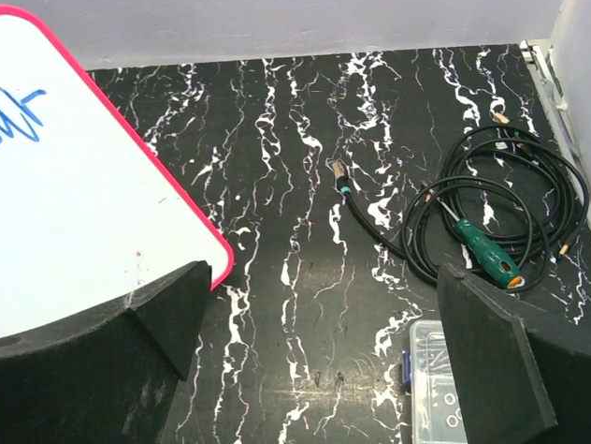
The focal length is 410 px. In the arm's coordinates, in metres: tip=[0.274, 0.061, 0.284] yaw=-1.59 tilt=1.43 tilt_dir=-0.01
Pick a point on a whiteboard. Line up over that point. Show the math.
Whiteboard: at (75, 221)
Going straight down, the gripper lands at: (351, 393)
Gap right in the image ≈ -0.217 m
Gap up in the image ≈ 0.111 m
Image right, in the arm's axes = (cos(yaw), sin(yaw)) = (cos(-1.59), sin(-1.59)) = (-0.019, -1.000)
Image up, in the arm's axes = (-sin(yaw), cos(yaw)) = (1.000, -0.019)
Move = gap right × image right + gap up × image up = -0.217 × (-0.019, -1.000) + 0.111 × (1.000, -0.019) = (0.115, 0.215) m
New position = tip + move = (0.274, 0.061) + (0.115, 0.215) = (0.389, 0.276) m
Distance to move = √(0.115² + 0.215²) = 0.244 m
Already lined up (within 0.02 m)? 0.244 ≥ 0.02, so no
